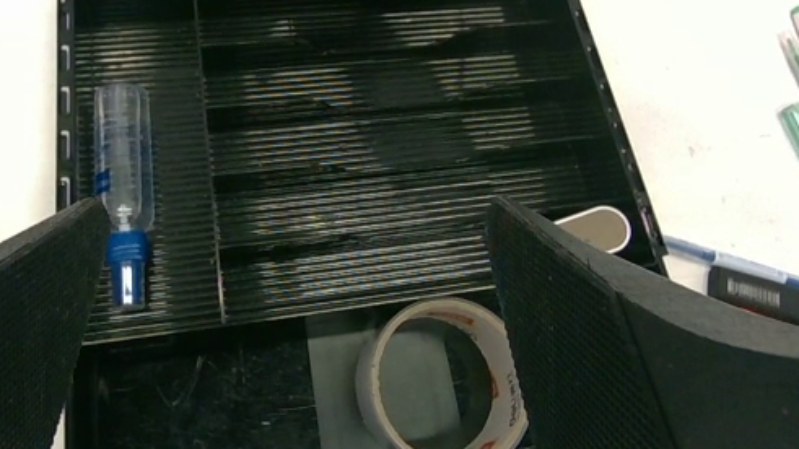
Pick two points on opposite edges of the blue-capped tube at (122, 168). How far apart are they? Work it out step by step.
Actual size ≈ 12.8 cm
Endpoints: (120, 85), (128, 308)
Size in pixels = √((128 - 120)² + (308 - 85)²) = 223 px
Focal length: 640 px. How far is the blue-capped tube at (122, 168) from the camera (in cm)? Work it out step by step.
Depth = focal length × actual size / size in pixels = 640 × 12.8 / 223 = 36.7 cm
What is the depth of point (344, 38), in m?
0.427
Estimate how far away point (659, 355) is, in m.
0.075
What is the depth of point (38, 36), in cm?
41.7
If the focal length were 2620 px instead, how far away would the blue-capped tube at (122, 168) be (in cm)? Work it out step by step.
Depth = focal length × actual size / size in pixels = 2620 × 12.8 / 223 = 150.4 cm
